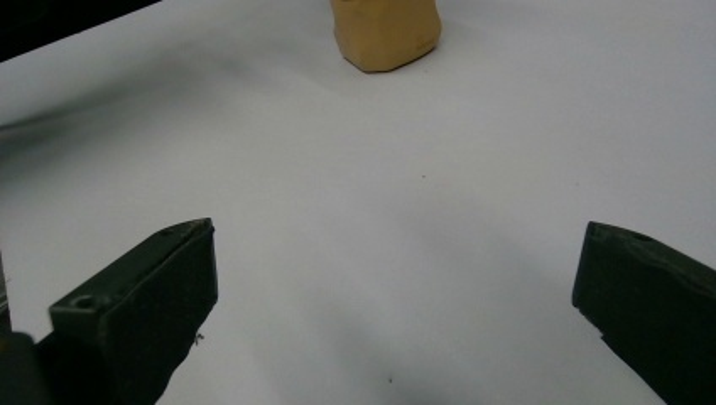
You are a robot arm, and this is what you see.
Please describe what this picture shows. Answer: The picture shows two dark gripper fingers over a pale, mostly bare surface, with a tan object partly visible at the top edge.
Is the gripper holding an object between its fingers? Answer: No, the gripper is not holding anything between its fingers.
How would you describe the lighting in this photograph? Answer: The lighting is rather dim, with soft shadows visible.
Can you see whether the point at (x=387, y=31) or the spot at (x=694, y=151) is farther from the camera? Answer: The point at (x=387, y=31).
